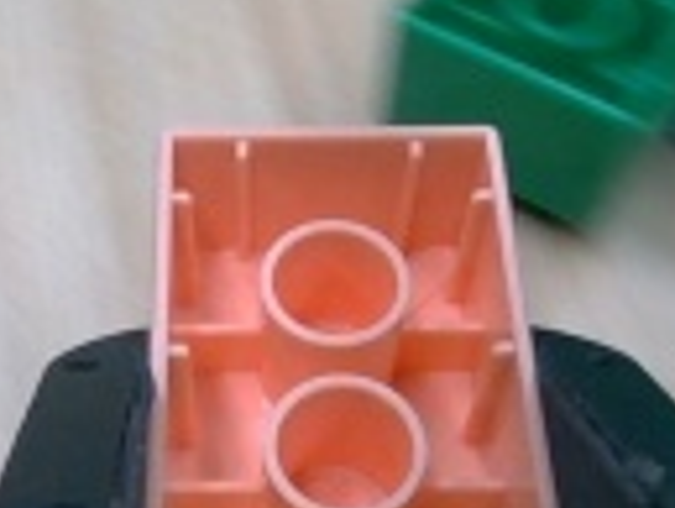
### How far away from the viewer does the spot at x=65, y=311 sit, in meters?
About 0.138 m.

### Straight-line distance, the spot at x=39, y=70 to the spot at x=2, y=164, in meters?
About 0.017 m.

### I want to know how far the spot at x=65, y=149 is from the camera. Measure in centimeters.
About 15.3 cm.

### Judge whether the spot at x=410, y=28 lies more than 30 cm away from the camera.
No.

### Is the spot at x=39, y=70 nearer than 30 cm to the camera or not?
Yes.

